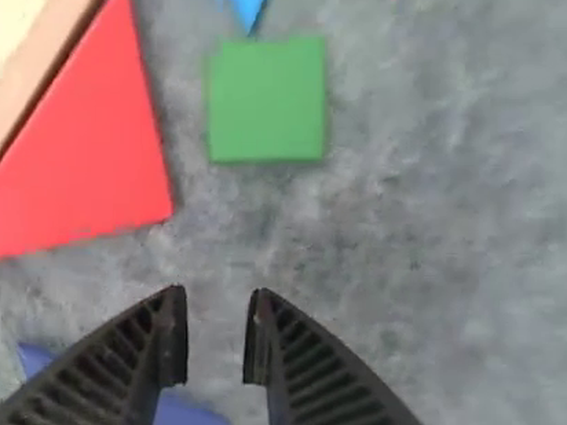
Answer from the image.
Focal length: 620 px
The camera sees the green square at (264, 99) at a depth of 189mm.
The camera sees pixel (263, 263) at a depth of 199mm.
The camera sees pixel (489, 41) at a depth of 219mm.
The camera sees pixel (487, 292) at a depth of 223mm.
The camera sees pixel (69, 399) at a depth of 91mm.
